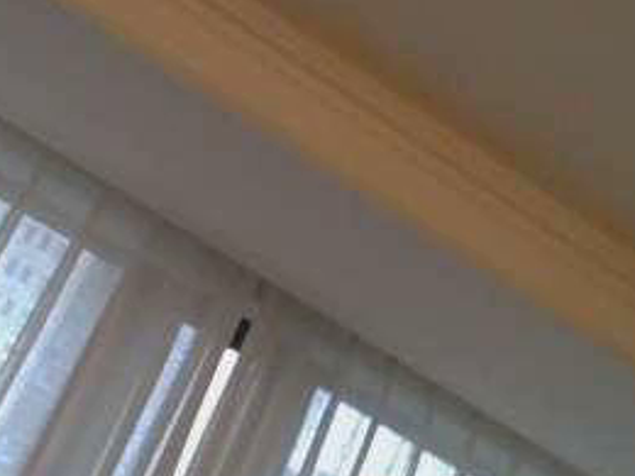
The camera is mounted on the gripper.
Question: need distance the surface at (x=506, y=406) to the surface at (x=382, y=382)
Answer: 0.47 meters.

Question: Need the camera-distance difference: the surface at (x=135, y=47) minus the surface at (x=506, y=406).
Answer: -0.83 meters.

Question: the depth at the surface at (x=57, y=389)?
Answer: 2.59 meters.

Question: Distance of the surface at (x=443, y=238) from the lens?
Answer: 2.17 meters.

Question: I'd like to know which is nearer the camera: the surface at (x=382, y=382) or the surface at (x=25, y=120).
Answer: The surface at (x=25, y=120).

